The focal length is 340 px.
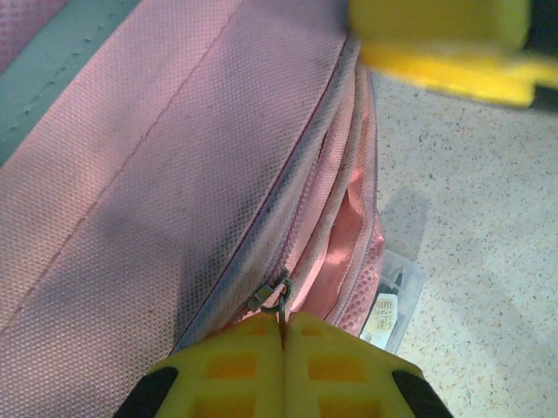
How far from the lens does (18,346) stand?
0.065m

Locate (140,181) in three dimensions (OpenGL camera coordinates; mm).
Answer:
(-31, 6, -75)

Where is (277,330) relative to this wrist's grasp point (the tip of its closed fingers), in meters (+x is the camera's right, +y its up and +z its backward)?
(-0.002, 0.006, 0.014)

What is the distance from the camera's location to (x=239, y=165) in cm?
8.0

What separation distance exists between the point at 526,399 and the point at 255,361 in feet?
1.182

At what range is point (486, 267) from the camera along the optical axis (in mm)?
298

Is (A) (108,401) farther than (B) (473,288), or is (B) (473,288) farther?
(B) (473,288)

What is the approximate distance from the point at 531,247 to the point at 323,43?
339mm

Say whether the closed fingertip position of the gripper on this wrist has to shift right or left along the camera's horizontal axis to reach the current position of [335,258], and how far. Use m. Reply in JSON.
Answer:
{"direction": "right", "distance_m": 0.022}

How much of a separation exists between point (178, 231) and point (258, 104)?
1.43 inches

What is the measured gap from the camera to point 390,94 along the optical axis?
0.875ft

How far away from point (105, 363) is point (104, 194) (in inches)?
1.40

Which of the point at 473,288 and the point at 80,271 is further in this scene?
the point at 473,288

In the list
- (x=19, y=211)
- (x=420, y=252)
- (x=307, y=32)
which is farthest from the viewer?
(x=420, y=252)

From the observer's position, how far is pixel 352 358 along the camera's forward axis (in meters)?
0.068

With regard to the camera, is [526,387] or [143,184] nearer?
[143,184]

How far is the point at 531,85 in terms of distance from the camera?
0.111 metres

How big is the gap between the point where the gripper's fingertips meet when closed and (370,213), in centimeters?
7.2

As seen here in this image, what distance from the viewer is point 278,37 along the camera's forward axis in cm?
8.8

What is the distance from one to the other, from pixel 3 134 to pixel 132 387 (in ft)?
0.194

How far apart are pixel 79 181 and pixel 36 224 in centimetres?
1.2

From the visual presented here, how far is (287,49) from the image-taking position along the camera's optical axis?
0.290 feet

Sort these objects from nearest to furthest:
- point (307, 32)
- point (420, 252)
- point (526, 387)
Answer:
point (307, 32) → point (420, 252) → point (526, 387)

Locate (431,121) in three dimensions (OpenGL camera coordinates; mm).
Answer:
(128, 73, -283)

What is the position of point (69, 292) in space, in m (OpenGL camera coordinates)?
(-0.043, -0.017, -0.069)

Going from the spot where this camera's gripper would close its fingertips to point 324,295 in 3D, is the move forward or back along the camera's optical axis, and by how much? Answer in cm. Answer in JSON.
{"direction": "forward", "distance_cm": 4.7}

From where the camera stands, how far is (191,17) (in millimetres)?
81
